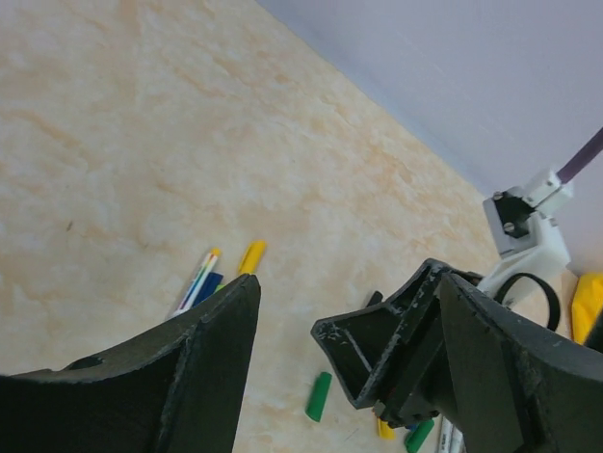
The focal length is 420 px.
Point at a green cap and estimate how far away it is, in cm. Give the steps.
Pixel: (319, 396)
Opposite edges: (311, 419), (325, 372)
Size in pixels = √((325 − 311)² + (419 − 372)²) = 49 px
Real size ≈ 4.1 cm
Depth = focal length × real size ÷ size in pixels = 420 × 4.1 ÷ 49 = 35.1 cm
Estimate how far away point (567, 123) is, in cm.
54.4
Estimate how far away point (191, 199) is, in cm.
38.5
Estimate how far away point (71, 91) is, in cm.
36.3
